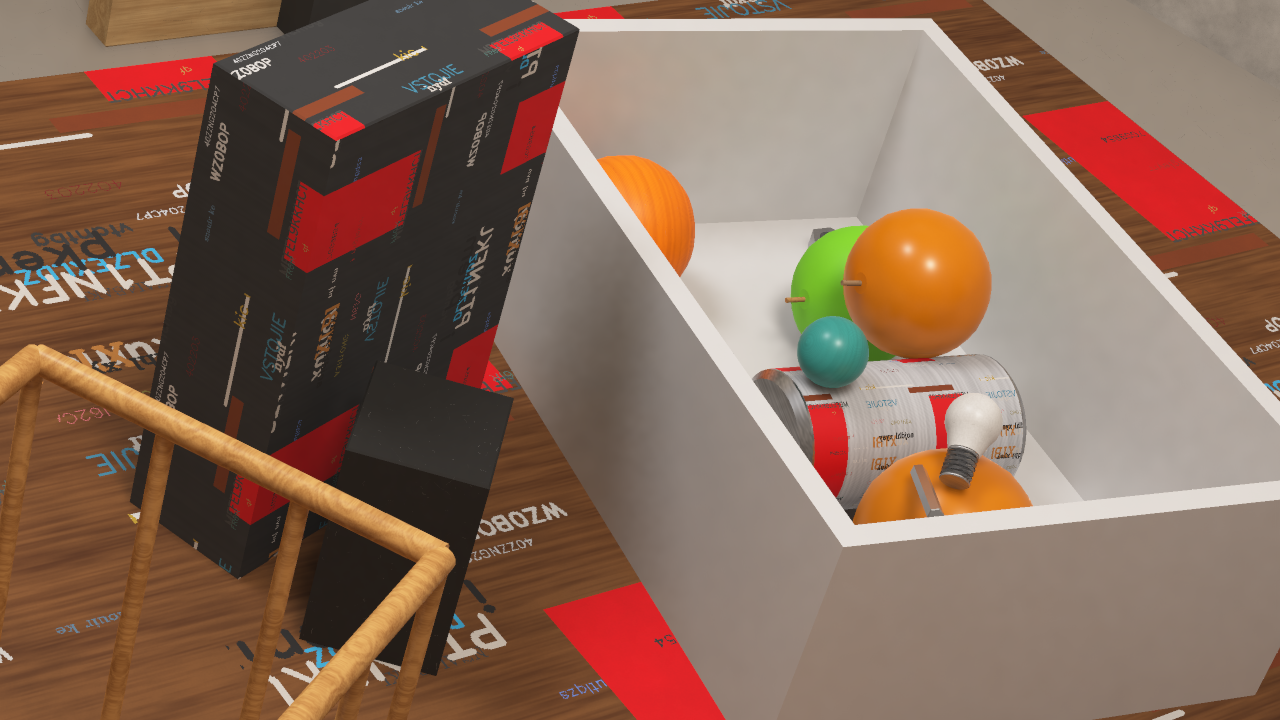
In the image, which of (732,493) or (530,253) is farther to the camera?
(530,253)

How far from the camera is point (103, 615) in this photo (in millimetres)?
1087

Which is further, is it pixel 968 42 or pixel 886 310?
pixel 968 42

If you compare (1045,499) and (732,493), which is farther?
(1045,499)

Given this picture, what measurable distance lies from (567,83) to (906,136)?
7.85 inches

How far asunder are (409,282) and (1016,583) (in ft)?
0.894

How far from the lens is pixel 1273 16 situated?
12.177 feet

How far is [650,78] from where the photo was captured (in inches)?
53.33

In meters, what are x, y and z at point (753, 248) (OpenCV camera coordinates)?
(0.059, -0.058, 1.425)

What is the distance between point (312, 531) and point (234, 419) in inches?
3.40

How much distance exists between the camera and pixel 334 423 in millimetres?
1120

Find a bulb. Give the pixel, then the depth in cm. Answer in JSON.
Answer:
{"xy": [968, 437], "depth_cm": 115.0}

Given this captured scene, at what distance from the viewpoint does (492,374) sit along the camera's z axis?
1.283 meters

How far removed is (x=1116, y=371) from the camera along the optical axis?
1.289 meters

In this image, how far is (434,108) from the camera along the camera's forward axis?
1.050 m

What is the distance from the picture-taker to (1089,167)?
1.595m

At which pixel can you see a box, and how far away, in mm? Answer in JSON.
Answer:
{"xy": [417, 479], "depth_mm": 1052}

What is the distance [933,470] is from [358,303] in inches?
10.16

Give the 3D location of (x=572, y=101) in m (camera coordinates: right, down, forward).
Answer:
(-0.033, -0.126, 1.343)
